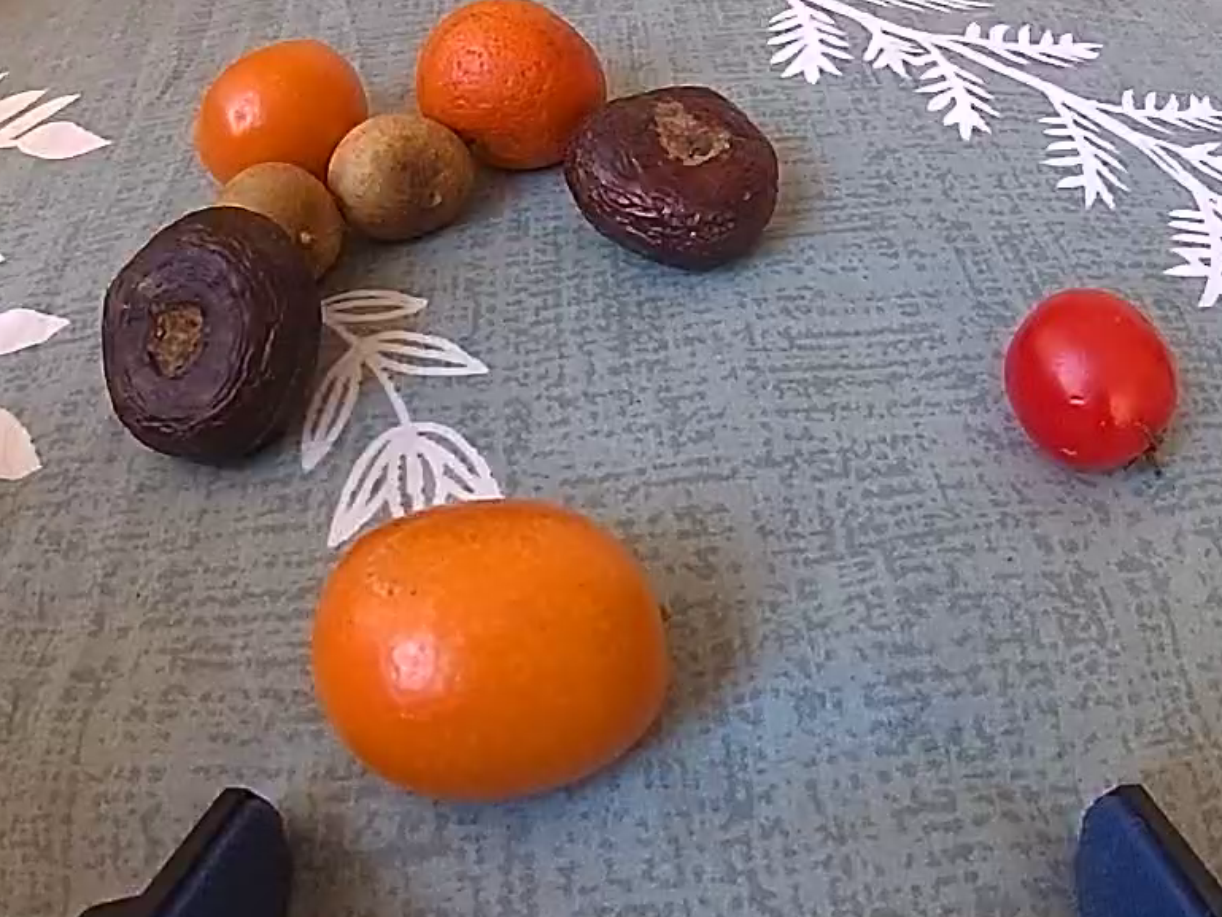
**If you traced a finger across the picture starting from its right side, would it hit the orange at (x=485, y=644) after the red tomato at (x=1084, y=372)?**
Yes.

**Which side edge of the image is the red tomato at (x=1084, y=372) not nearer to than the orange at (x=485, y=644), left or right?**
Left.

